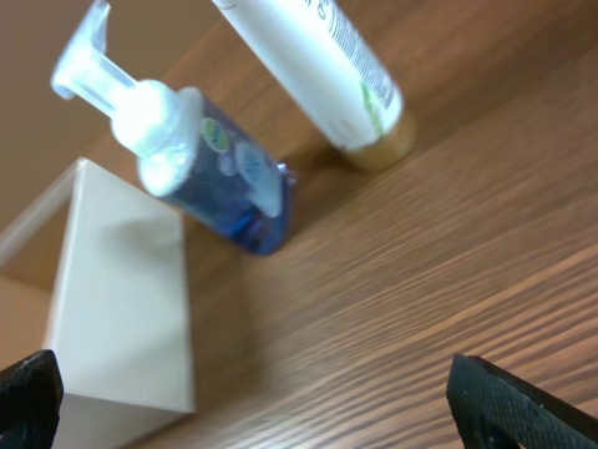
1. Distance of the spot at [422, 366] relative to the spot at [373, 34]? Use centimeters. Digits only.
25.8
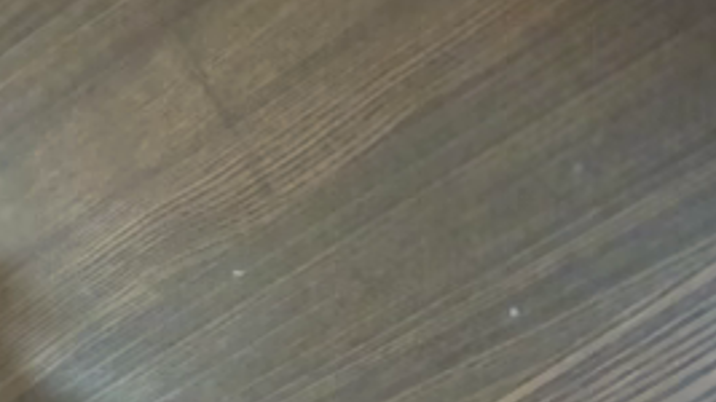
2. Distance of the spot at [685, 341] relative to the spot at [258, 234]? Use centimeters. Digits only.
18.1
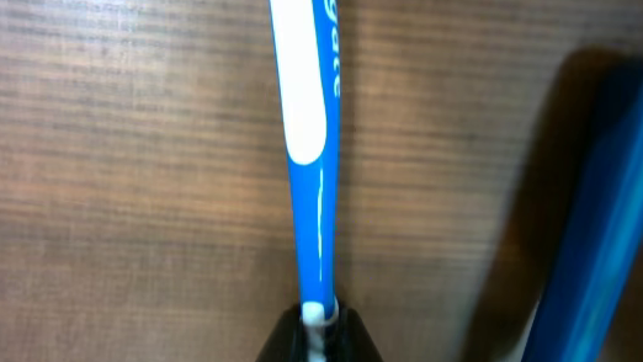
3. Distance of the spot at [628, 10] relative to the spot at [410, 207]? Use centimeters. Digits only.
5.4
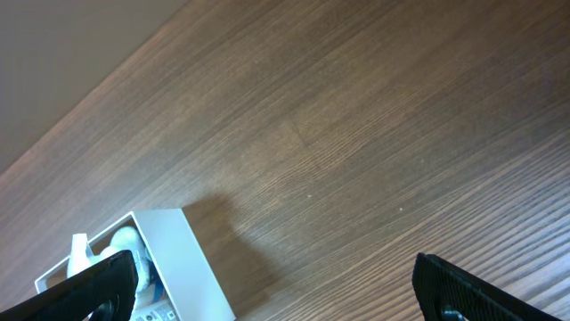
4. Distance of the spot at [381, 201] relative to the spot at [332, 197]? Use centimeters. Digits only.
6.4
